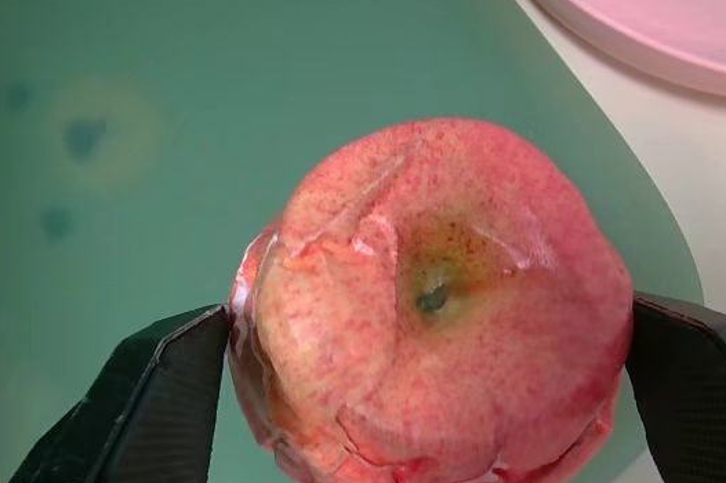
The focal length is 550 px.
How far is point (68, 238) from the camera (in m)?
0.166
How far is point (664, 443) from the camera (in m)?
0.082
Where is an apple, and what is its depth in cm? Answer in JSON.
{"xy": [431, 305], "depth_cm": 8.3}
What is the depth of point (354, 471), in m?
0.080
